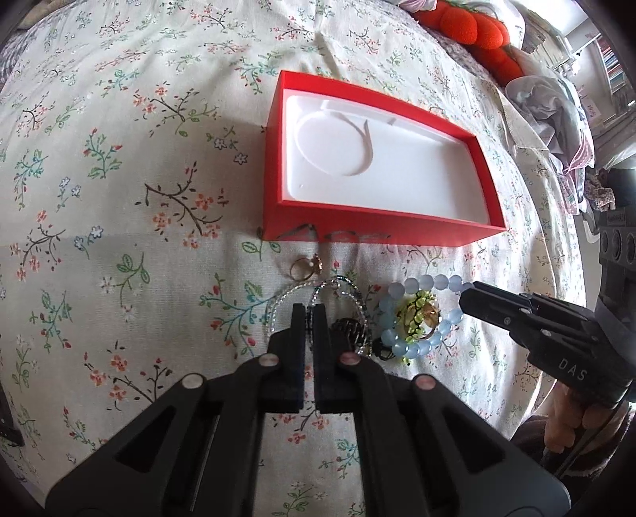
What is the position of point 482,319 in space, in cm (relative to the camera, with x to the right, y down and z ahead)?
(11.6, 4.6, 12.6)

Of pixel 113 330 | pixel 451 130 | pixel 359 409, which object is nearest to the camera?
pixel 359 409

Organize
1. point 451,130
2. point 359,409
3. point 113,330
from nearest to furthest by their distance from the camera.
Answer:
1. point 359,409
2. point 113,330
3. point 451,130

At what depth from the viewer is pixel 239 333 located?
0.425ft

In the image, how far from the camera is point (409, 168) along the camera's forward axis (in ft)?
0.50

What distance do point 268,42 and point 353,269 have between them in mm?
274

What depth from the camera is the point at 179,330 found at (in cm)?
11.8

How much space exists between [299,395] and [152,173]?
145 mm

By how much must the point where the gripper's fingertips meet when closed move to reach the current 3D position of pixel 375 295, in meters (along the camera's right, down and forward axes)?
(0.047, -0.004, 0.031)

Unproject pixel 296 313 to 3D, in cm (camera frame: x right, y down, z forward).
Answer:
(-0.5, 2.9, 10.8)

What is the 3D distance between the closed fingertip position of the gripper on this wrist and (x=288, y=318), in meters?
0.02

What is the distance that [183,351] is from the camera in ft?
0.38

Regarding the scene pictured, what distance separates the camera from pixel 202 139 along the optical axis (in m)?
0.14

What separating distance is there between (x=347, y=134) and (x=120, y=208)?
150 millimetres

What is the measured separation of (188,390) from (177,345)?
0.216 ft

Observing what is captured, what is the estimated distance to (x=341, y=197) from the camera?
0.13m

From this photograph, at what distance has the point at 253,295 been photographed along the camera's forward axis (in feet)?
0.45

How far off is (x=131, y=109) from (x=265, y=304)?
179 millimetres

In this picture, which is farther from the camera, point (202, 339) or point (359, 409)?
point (202, 339)

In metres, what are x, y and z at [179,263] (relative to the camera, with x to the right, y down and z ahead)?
(-0.072, 0.007, 0.125)

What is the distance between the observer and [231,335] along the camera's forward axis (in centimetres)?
12.8

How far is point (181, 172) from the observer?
133mm

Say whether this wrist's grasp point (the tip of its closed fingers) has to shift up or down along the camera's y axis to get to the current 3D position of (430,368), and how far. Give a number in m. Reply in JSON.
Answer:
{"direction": "down", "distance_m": 0.057}

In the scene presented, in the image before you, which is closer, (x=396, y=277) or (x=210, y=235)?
(x=210, y=235)

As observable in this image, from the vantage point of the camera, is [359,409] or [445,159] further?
[445,159]

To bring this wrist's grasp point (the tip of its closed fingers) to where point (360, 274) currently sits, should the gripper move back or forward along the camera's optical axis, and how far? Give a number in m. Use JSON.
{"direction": "forward", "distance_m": 0.032}

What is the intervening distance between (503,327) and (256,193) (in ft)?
0.60
